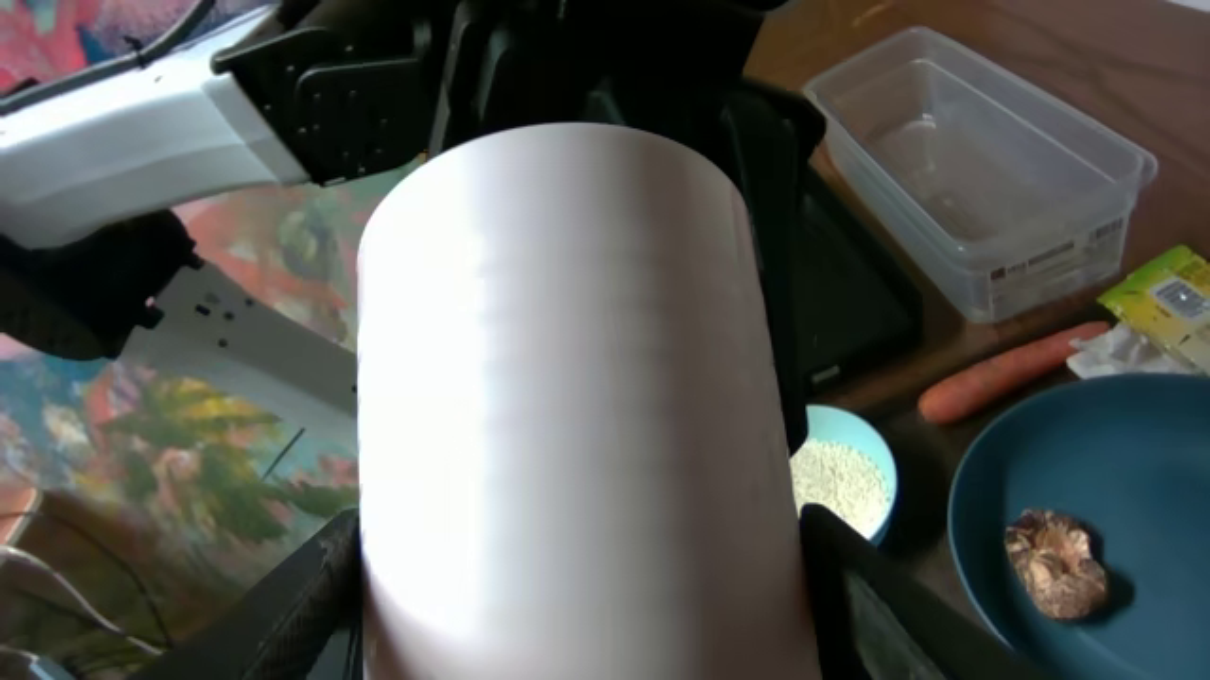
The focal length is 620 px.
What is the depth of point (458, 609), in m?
0.068
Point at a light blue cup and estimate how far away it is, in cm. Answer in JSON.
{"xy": [834, 425], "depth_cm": 45.1}
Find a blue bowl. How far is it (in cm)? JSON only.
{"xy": [1093, 454], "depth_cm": 37.8}
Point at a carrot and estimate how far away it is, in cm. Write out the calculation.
Location: (976, 386)
Endpoints: (921, 414), (1104, 323)
Size in the image = √((1104 - 921)² + (414 - 323)²) = 204 px
Actual size ≈ 13.5 cm
Depth = focal length · actual size / size in the image = 620 · 13.5 / 204 = 41.0 cm
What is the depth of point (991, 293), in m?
0.452
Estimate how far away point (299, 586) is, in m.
0.067
